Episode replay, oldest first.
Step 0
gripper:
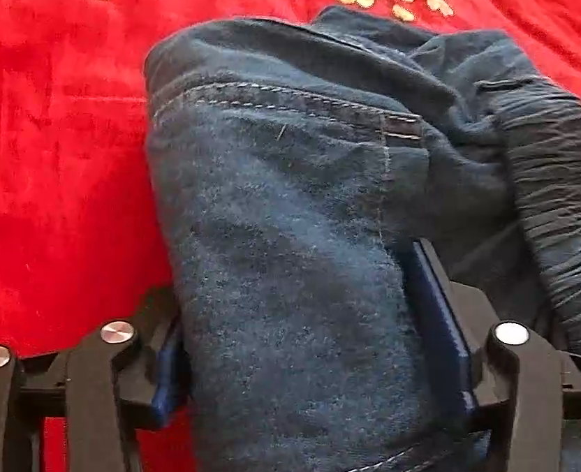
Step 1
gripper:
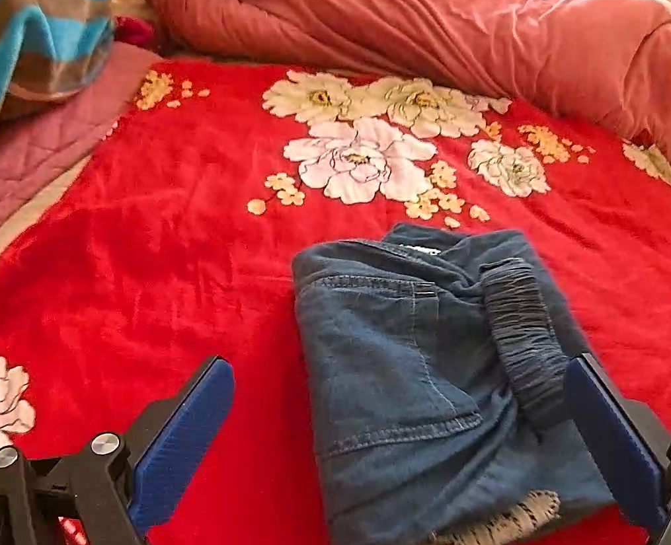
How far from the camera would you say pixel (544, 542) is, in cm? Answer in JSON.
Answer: {"estimate_cm": 16}
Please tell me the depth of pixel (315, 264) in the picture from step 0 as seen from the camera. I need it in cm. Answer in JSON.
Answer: {"estimate_cm": 9}
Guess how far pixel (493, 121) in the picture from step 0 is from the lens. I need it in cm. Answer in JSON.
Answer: {"estimate_cm": 12}
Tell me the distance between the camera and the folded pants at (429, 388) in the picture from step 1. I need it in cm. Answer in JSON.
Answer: {"estimate_cm": 19}
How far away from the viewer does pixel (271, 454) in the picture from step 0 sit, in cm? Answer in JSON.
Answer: {"estimate_cm": 8}
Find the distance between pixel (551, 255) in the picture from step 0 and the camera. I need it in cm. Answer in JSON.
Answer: {"estimate_cm": 11}
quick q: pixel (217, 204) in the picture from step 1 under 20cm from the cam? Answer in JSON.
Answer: {"estimate": false}
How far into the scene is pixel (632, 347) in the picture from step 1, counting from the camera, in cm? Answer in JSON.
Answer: {"estimate_cm": 26}
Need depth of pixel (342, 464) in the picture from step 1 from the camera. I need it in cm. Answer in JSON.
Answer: {"estimate_cm": 16}
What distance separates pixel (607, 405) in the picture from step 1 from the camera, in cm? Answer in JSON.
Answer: {"estimate_cm": 8}
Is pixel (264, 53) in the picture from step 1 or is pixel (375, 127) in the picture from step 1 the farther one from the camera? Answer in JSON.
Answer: {"estimate": "pixel (264, 53) in the picture from step 1"}
